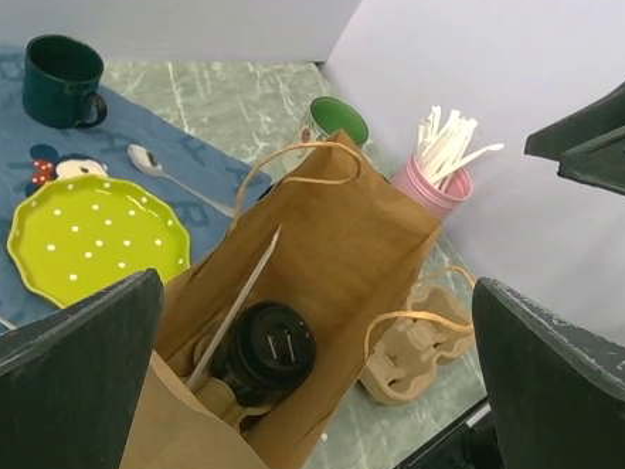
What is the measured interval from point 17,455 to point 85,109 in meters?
0.71

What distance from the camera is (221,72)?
96.7cm

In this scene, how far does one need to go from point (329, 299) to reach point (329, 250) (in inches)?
2.48

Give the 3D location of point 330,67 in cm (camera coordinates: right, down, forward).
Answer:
(3.9, -35.1, 115.5)

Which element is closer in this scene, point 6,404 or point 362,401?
point 6,404

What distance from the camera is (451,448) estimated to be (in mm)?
703

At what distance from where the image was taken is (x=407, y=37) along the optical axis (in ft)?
3.27

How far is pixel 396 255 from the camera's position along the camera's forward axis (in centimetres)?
49.7

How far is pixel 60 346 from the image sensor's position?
0.10m

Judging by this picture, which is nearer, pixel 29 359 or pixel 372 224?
pixel 29 359

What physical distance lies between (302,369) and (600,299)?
1.810ft

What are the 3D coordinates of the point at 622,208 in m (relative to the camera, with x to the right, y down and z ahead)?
(0.456, -0.037, 0.790)

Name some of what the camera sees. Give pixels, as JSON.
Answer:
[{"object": "pale stick", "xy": [237, 303]}]

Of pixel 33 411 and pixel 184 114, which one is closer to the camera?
pixel 33 411

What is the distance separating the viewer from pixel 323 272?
0.55m

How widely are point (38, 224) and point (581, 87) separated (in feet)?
2.43

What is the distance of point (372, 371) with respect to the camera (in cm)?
68.2

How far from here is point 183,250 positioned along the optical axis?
690 millimetres
